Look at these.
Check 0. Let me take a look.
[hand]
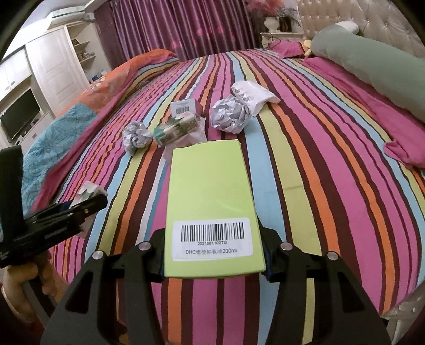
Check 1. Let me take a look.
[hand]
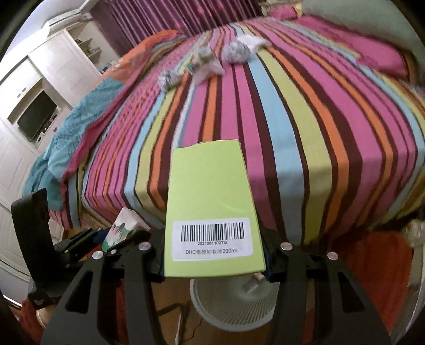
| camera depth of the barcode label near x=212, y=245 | 3.0 inches |
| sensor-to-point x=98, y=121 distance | 19.2 inches |
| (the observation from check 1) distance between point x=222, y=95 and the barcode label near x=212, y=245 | 11.2 inches |
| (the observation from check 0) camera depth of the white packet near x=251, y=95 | 12.2 inches |
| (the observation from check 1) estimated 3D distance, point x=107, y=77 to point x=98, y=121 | 11.5 inches |
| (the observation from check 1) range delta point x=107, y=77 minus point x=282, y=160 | 15.0 inches |
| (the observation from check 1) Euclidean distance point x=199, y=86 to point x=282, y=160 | 11.2 inches |
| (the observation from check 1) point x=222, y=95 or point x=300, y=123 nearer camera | Point x=300, y=123 |
